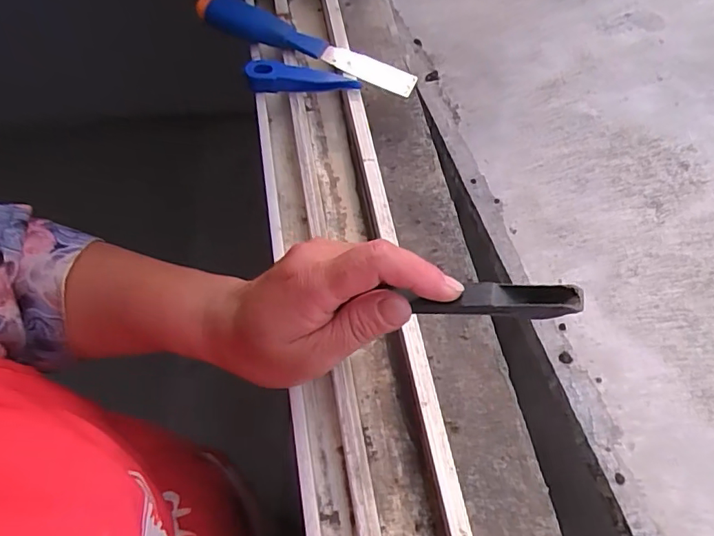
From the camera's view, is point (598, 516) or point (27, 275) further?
point (598, 516)

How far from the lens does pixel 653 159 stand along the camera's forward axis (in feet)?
7.932

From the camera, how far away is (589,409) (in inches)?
83.33

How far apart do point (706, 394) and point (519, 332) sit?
739mm

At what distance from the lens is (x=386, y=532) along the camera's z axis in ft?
0.894

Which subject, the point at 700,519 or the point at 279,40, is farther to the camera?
the point at 700,519

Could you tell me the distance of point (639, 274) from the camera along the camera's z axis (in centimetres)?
230.1

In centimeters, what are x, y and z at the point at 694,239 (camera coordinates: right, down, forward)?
(148.3, -12.6, 228.5)

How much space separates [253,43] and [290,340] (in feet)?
0.898

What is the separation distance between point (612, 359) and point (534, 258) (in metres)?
0.546

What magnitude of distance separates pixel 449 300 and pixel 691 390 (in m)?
2.284

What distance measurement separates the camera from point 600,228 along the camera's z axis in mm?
2402

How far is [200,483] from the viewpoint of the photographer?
1.444ft

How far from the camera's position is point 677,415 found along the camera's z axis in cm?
204.2

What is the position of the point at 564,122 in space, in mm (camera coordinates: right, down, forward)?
(1022, -715, 2565)

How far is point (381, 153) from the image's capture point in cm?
40.6

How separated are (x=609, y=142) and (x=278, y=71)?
2.530 meters

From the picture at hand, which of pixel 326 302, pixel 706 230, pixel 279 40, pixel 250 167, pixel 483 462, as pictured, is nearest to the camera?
pixel 326 302

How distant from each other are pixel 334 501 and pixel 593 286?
227.6 centimetres

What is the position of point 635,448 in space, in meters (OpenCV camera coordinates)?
(1.071, 0.696, 2.002)

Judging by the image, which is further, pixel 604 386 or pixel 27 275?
pixel 604 386

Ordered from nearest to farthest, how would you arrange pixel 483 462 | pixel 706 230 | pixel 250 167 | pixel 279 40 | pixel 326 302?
1. pixel 326 302
2. pixel 483 462
3. pixel 279 40
4. pixel 250 167
5. pixel 706 230

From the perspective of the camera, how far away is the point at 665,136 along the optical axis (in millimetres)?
2450
